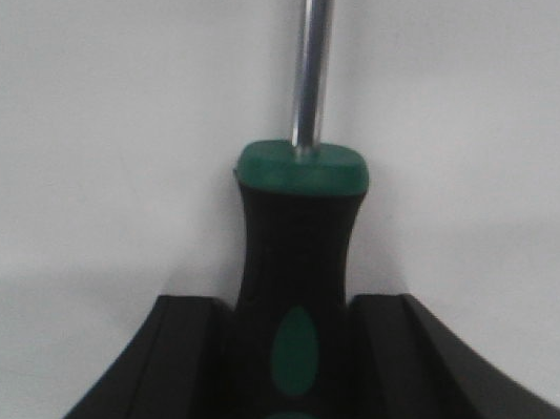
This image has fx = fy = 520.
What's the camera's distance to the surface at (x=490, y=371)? 0.084 m
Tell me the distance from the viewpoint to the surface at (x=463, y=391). 0.077 m
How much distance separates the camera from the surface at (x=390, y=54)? 0.117 m
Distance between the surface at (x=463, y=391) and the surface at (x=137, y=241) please 0.079 m
